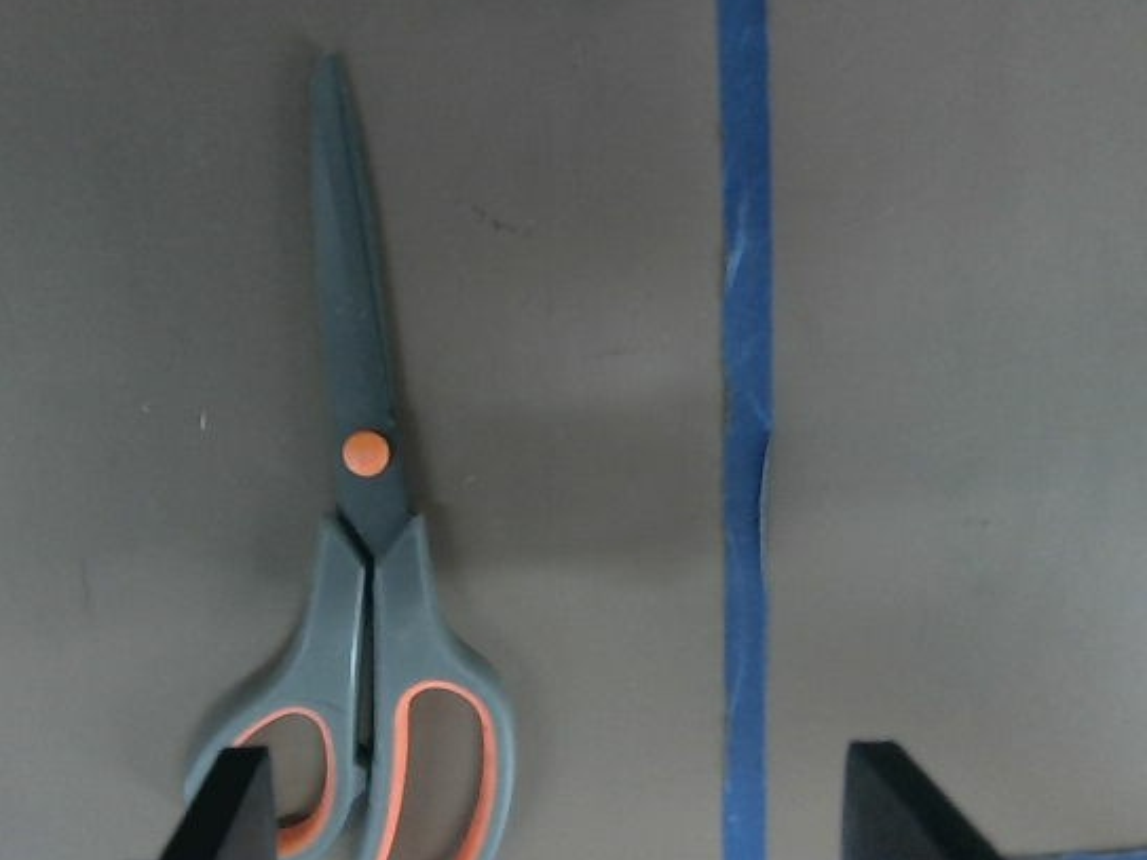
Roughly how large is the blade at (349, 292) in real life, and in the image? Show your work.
Real size: about 10.6 cm
Endpoints: (322, 61), (380, 554)
Size in pixels = sqrt((380 - 322)^2 + (554 - 61)^2) = 496 px
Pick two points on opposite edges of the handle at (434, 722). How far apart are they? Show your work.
Real size: about 3.3 cm
Endpoints: (375, 719), (512, 727)
Size in pixels = sqrt((512 - 375)^2 + (727 - 719)^2) = 137 px
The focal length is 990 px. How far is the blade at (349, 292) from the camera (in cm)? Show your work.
Depth = focal length * real size / size in pixels = 990 * 10.6 / 496 = 21.2 cm
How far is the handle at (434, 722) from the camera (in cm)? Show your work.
Depth = focal length * real size / size in pixels = 990 * 3.3 / 137 = 23.8 cm
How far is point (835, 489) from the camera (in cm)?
23.1
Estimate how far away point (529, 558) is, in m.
0.240
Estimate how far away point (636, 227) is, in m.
0.215
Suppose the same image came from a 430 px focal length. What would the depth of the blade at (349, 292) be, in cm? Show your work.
Depth = focal length * real size / size in pixels = 430 * 10.6 / 496 = 9.2 cm
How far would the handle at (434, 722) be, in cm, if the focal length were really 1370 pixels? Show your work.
Depth = focal length * real size / size in pixels = 1370 * 3.3 / 137 = 33.0 cm
